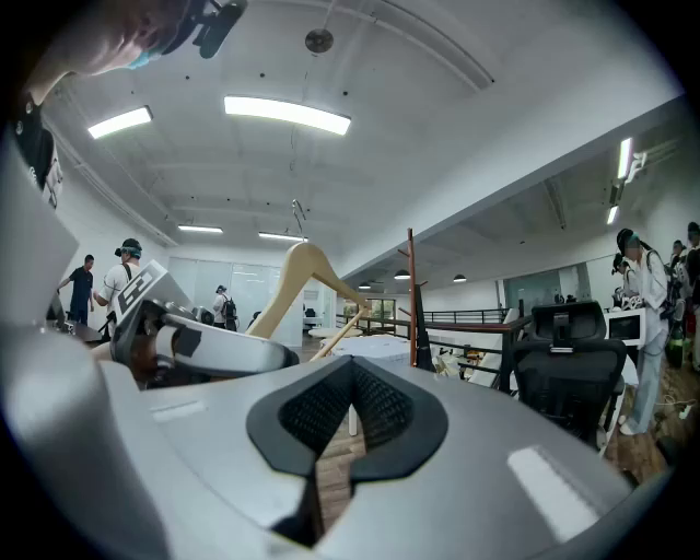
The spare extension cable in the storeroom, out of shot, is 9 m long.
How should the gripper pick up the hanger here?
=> Grip one of its wooden arms gently but firmly, and keep the hook clear of anything it could snag.
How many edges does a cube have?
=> A cube has 12 edges.
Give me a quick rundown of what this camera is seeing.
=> It's a bright indoor workspace with a high white ceiling, strip lights and a wood-look floor, seen past the gripper's jaws. A clothes hanger is just beyond the jaws, with a coat-rack-like pole, railings and an office chair further back. Several people are standing on the left and right sides, some with gear on their heads.
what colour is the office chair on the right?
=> The office chair is black.
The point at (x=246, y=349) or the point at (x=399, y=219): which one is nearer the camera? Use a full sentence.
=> Between the point at (x=399, y=219) and the point at (x=246, y=349), the nearer to the camera turns out to be the point at (x=246, y=349).
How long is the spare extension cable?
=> 9 m
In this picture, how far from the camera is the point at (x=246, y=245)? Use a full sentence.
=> The camera depth at the point at (x=246, y=245) is 463 cm.
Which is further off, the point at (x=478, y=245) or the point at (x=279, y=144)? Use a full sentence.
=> Of the point at (x=478, y=245) and the point at (x=279, y=144), the more remote from the camera is the point at (x=478, y=245).
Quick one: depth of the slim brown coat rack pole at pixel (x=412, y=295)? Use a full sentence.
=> Measured from the camera, the slim brown coat rack pole at pixel (x=412, y=295) is 99 cm away.
